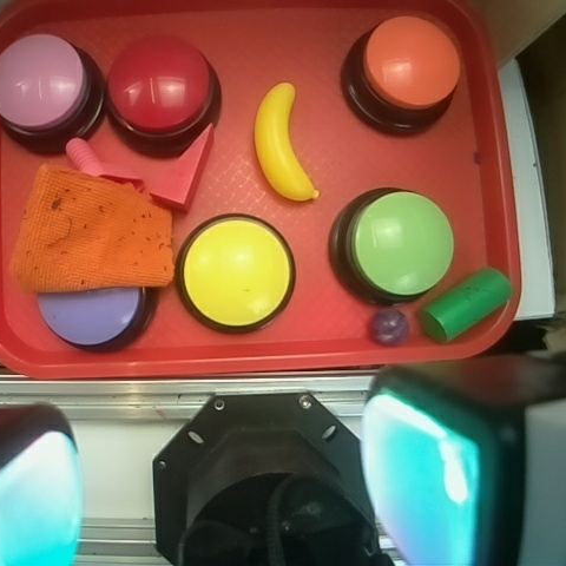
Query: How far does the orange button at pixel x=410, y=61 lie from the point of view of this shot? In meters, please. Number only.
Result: 0.26
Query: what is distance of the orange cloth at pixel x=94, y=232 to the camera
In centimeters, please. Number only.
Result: 24
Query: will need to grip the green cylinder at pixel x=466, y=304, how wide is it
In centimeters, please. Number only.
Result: 3
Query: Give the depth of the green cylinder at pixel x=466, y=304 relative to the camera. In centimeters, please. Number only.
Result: 27
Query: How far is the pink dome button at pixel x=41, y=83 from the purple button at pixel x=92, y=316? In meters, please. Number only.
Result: 0.17
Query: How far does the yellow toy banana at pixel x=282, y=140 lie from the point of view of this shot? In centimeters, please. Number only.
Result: 27
